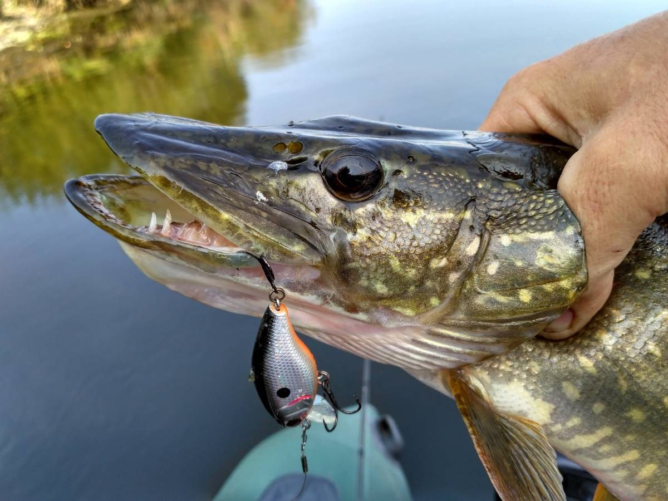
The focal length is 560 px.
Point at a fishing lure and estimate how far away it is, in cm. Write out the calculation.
Pixel: (288, 367)
Opposite edges: (244, 250), (328, 431)
Size in the image = √((328 - 244)² + (431 - 250)²) = 200 px
Actual size ≈ 6.2 cm
Depth = focal length · actual size / size in the image = 560 · 6.2 / 200 = 17.4 cm
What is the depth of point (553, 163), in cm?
19.1
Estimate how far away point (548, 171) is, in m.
0.188
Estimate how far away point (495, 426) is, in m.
0.193
